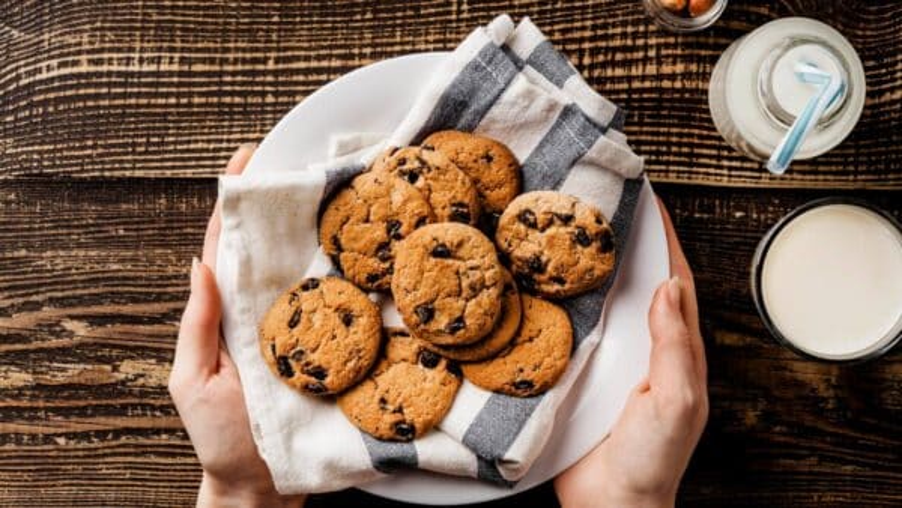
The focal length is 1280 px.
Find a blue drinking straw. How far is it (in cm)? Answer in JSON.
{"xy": [806, 114], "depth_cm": 69.1}
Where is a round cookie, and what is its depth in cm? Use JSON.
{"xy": [403, 391], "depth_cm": 67.3}
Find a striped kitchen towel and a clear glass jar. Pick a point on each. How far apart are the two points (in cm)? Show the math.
Striped kitchen towel: at (289, 250), depth ≈ 68.6 cm
Clear glass jar: at (776, 89), depth ≈ 72.1 cm
Offset in the image plane ≈ 28.4 cm
Depth offset = 72.1 - 68.6 = 3.5 cm
Total distance = √(offset in the image plane² + depth offset²) = √(28.4² + 3.5²) = 28.6 cm
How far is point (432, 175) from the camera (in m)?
0.669
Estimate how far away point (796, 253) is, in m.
0.727
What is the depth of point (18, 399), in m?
0.789
